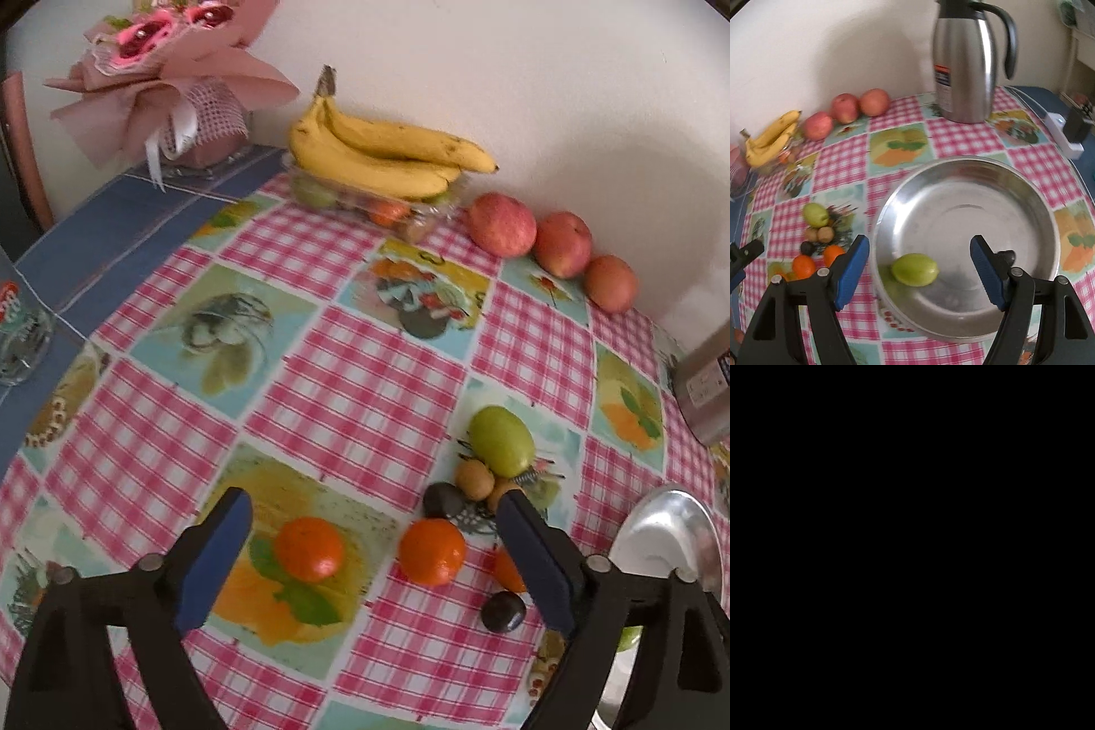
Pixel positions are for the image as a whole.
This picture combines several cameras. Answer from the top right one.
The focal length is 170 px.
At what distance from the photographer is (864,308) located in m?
0.172

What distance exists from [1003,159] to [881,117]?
0.929ft

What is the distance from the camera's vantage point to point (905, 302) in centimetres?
15.7

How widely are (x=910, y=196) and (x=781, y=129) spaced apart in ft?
1.284

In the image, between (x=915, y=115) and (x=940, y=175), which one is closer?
(x=940, y=175)

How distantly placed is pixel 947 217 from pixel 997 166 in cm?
9.9

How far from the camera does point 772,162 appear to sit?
0.349 m

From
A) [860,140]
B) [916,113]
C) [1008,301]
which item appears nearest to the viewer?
[1008,301]

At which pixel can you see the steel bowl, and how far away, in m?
[964,163], 0.233 m

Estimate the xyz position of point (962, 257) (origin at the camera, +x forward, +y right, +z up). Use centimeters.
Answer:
(19.2, 6.1, -9.3)

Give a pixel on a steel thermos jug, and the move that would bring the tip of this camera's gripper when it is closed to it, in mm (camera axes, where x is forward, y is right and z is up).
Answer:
(964, 65), offset (104, 79, 243)

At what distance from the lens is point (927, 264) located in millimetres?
166

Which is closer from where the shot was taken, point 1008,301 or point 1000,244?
point 1008,301

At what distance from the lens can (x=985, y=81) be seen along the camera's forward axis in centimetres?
25.0

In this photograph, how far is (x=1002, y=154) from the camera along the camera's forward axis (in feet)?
0.864

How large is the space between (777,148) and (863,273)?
0.365 meters

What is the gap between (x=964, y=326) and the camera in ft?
0.431

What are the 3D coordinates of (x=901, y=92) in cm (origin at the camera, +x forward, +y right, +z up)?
(41.6, -3.1, 24.1)

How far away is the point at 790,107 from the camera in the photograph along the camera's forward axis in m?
0.367
